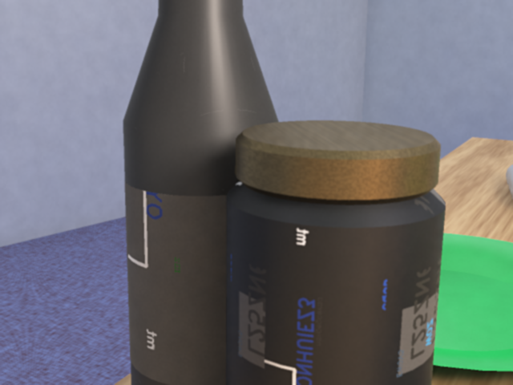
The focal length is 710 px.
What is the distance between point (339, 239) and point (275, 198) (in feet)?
0.07

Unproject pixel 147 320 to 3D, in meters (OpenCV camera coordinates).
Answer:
(-0.041, 0.049, 0.270)

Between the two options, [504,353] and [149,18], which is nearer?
[504,353]

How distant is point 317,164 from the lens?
7.45 inches

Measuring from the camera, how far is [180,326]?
0.26 meters

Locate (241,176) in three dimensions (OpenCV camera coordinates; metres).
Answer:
(-0.004, -0.005, 0.209)

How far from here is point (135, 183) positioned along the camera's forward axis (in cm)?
26.1

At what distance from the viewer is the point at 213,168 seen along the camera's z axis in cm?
25.0

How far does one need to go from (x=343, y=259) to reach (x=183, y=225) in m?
0.08

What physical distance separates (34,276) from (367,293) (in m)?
2.39

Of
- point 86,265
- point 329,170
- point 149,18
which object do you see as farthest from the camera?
point 149,18

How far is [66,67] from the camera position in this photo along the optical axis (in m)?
2.82

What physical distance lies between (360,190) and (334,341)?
0.04 metres

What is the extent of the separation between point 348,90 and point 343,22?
1.349ft

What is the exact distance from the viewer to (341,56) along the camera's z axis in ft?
13.77

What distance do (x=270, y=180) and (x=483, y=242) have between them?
37.4 centimetres

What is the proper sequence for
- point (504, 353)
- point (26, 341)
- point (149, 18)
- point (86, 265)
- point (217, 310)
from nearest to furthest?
1. point (217, 310)
2. point (504, 353)
3. point (26, 341)
4. point (86, 265)
5. point (149, 18)

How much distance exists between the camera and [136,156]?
258 millimetres

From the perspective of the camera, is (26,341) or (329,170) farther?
(26,341)

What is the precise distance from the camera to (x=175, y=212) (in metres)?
0.25

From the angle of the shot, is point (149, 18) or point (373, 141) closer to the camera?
point (373, 141)

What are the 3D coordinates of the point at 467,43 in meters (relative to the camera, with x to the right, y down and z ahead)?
(1.174, -0.826, 3.934)

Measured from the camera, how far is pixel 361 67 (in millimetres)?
4375
